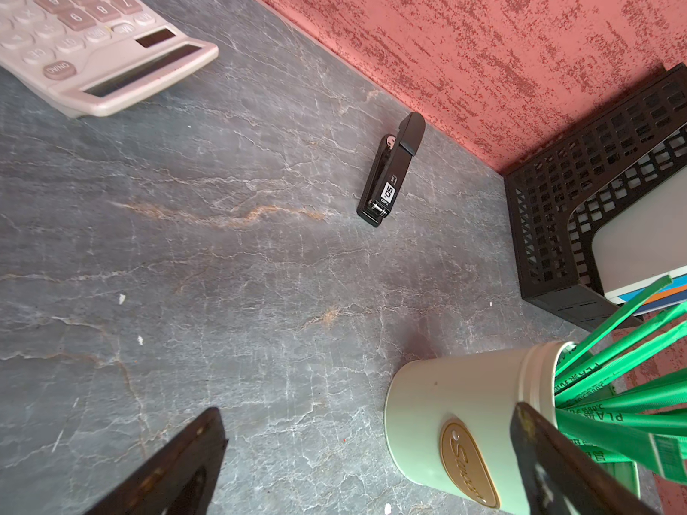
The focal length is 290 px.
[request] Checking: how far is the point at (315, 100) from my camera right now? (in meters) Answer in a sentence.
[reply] In this image, the depth of the point at (315, 100) is roughly 0.364 m.
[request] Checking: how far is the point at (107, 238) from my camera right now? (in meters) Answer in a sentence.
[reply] In this image, the depth of the point at (107, 238) is roughly 0.214 m.
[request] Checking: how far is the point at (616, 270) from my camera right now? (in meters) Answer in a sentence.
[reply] In this image, the depth of the point at (616, 270) is roughly 0.427 m.
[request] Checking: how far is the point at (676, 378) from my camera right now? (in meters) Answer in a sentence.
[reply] In this image, the depth of the point at (676, 378) is roughly 0.176 m.
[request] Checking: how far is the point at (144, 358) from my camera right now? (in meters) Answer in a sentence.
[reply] In this image, the depth of the point at (144, 358) is roughly 0.202 m.
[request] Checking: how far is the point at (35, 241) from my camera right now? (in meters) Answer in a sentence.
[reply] In this image, the depth of the point at (35, 241) is roughly 0.196 m.
